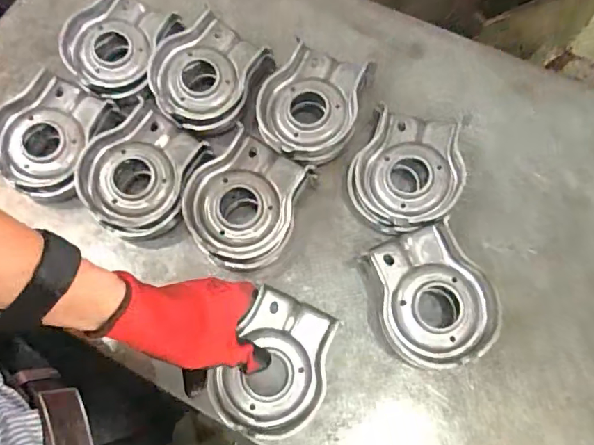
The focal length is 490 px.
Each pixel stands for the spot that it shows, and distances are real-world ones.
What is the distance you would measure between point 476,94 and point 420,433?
35.7 centimetres

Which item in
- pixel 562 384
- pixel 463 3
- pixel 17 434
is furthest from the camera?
pixel 463 3

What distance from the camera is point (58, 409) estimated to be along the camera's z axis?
1.051 feet

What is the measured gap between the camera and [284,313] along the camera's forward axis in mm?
467

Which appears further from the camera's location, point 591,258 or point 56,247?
point 591,258

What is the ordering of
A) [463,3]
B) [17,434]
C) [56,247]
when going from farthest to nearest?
[463,3] → [56,247] → [17,434]

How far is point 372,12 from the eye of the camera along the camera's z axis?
60.1 centimetres

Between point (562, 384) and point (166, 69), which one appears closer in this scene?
point (562, 384)

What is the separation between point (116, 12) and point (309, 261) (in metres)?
0.371

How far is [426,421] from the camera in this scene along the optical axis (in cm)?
44.2

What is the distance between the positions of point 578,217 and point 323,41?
349 mm

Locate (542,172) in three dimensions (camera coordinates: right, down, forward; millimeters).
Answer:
(259, -53, 516)

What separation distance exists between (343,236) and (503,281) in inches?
6.44

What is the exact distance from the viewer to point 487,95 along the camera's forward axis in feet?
1.766

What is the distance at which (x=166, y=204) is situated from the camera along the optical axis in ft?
1.617

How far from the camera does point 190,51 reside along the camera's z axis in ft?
1.797

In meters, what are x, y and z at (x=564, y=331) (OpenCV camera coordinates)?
(0.245, 0.100, 0.448)

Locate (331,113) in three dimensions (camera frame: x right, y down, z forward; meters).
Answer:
(0.036, -0.114, 0.512)

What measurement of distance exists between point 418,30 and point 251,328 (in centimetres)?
40.0

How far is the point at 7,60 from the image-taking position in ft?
1.951

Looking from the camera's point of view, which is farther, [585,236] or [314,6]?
[314,6]

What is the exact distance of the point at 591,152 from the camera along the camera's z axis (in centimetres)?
52.6

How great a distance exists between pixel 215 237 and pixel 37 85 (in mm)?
262
